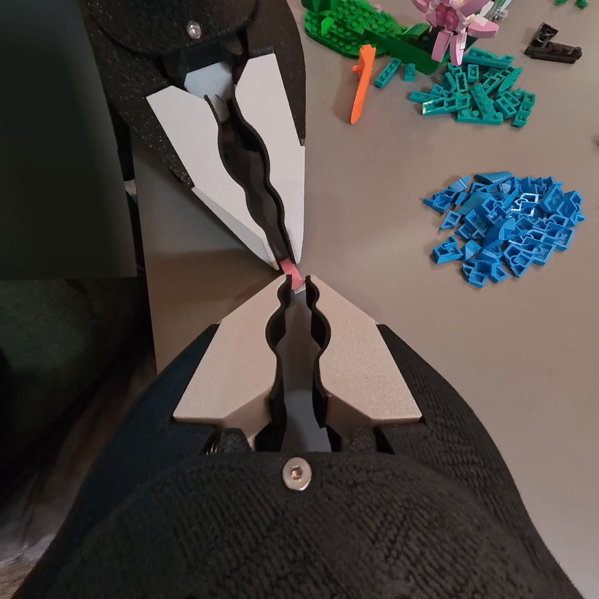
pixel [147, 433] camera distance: 6cm
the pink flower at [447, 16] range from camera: 16cm
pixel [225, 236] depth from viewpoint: 18cm
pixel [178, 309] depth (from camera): 16cm
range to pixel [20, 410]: 16cm
